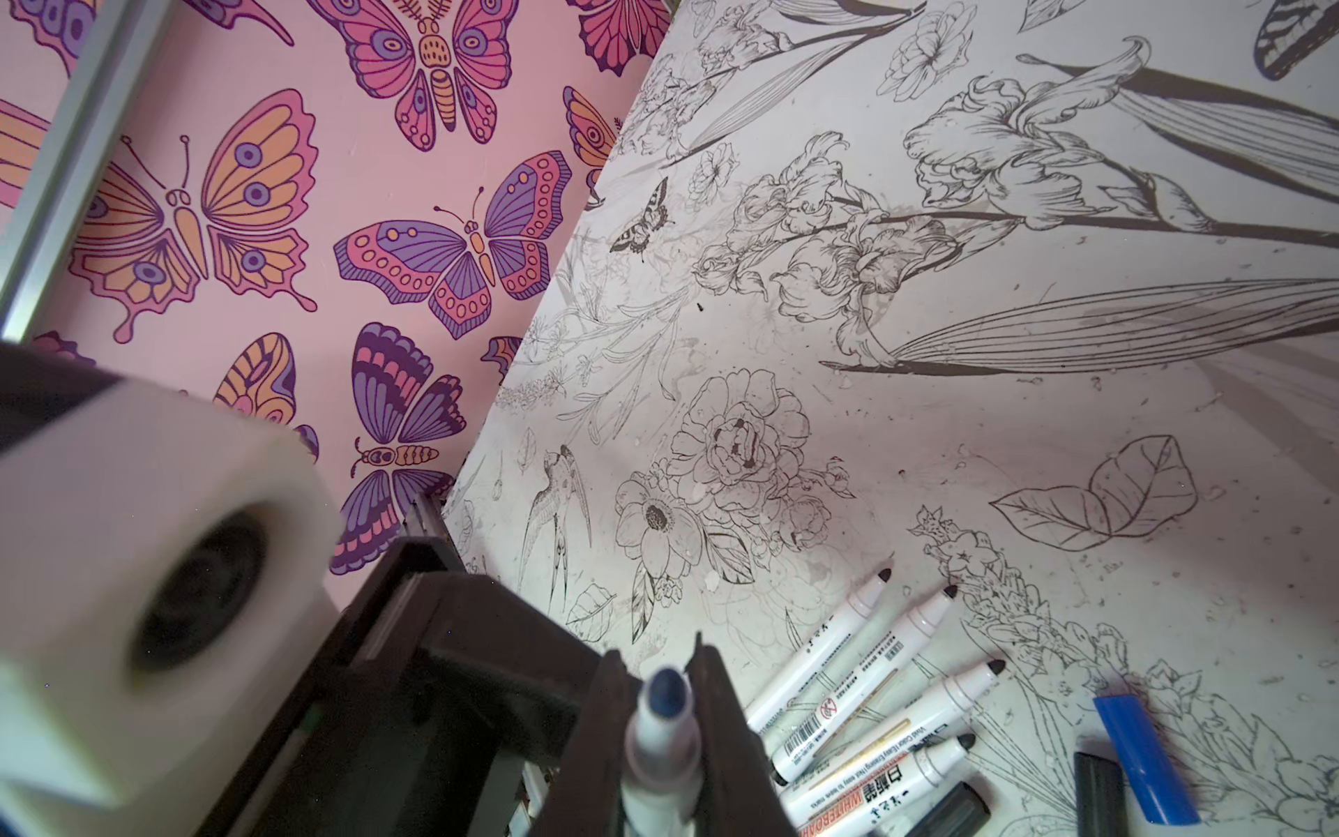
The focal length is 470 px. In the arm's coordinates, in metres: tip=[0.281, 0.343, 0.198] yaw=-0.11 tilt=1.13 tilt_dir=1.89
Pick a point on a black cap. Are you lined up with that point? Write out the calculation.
Black cap: pixel (1097, 797)
Going straight down, the gripper lands at: (651, 676)
Error right in the image ~ 0.051 m
Error up in the image ~ -0.036 m
Image right, in the arm's axes = (cos(yaw), sin(yaw)) = (cos(-0.11), sin(-0.11)) = (0.994, -0.110)
Image up, in the arm's axes = (-sin(yaw), cos(yaw)) = (0.110, 0.994)
Move = error right * image right + error up * image up = 0.051 * (0.994, -0.110) + (-0.036) * (0.110, 0.994) = (0.047, -0.041) m
Goal = tip + move = (0.281, 0.343) + (0.047, -0.041) = (0.328, 0.302) m
Distance to move = sqrt(0.047**2 + (-0.041)**2) = 0.062 m
Lined up (within 0.02 m)? 0.062 >= 0.02, so no
